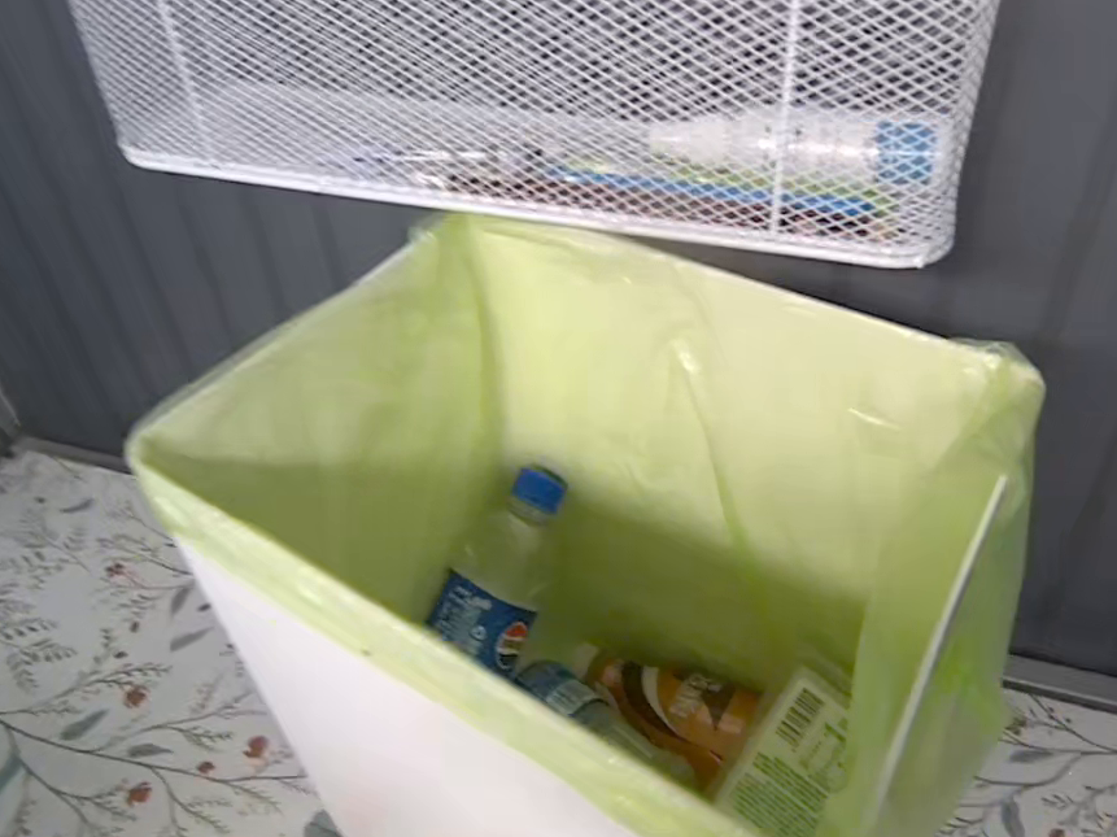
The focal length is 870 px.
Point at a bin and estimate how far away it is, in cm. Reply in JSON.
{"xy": [793, 452], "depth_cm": 41.7}
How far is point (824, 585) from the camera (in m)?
0.454
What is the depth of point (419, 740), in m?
0.306
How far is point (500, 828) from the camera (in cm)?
31.0
